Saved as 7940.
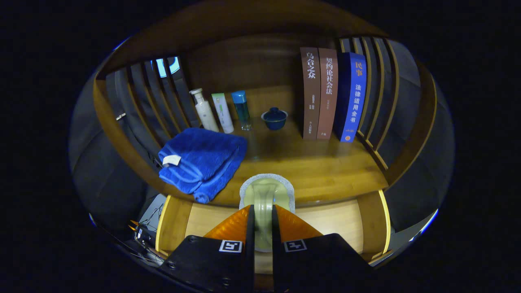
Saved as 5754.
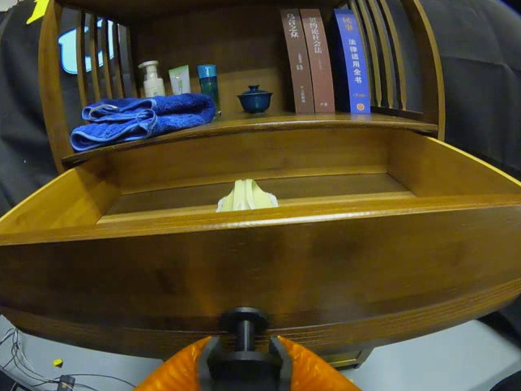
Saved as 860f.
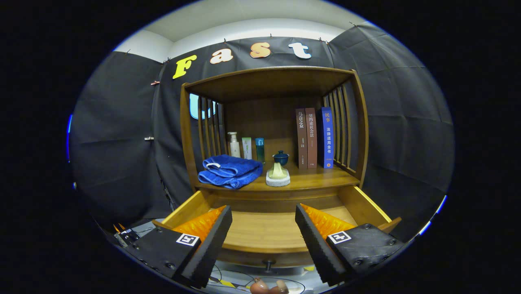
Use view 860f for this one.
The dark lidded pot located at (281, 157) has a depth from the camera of 22 inches.
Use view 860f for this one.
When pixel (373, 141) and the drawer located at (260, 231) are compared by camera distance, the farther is pixel (373, 141).
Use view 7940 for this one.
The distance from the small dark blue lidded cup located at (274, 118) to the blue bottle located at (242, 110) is 4 inches.
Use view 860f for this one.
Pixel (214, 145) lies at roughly 22 inches from the camera.
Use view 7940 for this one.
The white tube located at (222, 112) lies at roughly 14 inches from the camera.
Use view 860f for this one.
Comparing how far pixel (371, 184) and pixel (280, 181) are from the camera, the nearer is pixel (280, 181).
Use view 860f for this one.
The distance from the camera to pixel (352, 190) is 13 inches.
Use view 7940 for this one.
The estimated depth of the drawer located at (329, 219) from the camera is 10 inches.
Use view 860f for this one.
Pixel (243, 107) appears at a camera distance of 26 inches.
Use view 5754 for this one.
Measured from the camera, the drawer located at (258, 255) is 5 inches away.
